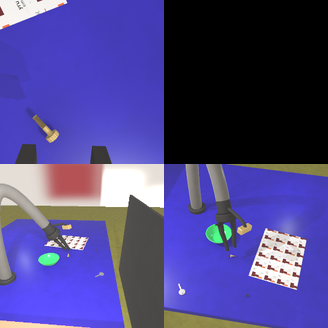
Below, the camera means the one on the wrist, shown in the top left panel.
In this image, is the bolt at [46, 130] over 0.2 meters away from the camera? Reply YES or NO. NO
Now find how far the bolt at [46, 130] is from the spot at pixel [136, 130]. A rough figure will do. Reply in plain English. Around 0.10 meters, point to point.
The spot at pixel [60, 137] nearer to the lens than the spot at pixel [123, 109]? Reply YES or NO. YES
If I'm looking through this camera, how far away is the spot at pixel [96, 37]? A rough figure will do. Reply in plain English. 0.19 meters from the camera.
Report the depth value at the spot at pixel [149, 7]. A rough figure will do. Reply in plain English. I'd estimate 0.22 meters.
